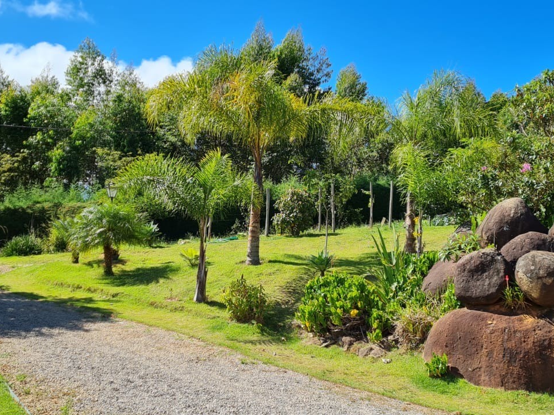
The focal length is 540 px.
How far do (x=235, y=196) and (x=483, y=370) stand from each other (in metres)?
6.23

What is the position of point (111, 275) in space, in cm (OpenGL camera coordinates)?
(-422, -173, -1373)

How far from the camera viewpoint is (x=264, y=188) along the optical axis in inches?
776

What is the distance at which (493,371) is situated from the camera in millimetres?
6399

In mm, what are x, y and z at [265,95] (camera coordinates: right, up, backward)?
(-261, 2457, -11810)

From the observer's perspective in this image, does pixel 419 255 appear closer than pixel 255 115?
Yes

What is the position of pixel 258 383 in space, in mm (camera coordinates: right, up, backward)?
(-226, -2109, -6479)

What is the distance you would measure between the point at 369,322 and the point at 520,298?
102 inches

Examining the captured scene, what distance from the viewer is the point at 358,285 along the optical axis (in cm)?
909

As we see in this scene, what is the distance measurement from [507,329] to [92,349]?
552 cm

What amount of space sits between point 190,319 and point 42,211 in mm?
14191

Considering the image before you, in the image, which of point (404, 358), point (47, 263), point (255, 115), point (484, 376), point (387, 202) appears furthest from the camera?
point (387, 202)

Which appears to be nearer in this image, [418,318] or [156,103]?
[418,318]

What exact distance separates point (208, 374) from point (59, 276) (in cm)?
892

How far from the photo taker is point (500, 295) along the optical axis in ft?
22.1

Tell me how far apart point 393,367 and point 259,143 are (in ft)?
21.9

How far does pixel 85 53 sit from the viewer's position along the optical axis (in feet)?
103

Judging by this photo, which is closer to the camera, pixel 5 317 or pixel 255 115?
pixel 5 317

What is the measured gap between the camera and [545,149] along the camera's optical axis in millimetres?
10243

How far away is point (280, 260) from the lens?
1267cm

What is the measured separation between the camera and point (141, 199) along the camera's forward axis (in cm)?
1424

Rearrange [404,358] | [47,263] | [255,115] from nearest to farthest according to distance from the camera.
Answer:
[404,358] → [255,115] → [47,263]

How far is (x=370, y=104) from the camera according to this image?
13.0 meters
